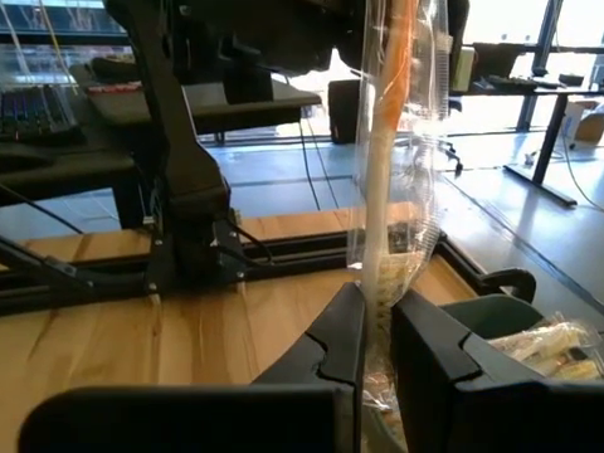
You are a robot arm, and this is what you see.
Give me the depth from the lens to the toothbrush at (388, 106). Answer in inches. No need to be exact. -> 4 inches.
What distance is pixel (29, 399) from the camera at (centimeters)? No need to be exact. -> Depth: 41 centimeters.
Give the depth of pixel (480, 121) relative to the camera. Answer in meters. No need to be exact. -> Depth: 3.75 meters.
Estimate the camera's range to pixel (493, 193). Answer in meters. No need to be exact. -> Its depth is about 2.86 meters.
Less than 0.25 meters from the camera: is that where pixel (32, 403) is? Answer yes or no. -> no
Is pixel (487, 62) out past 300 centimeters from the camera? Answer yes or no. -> no
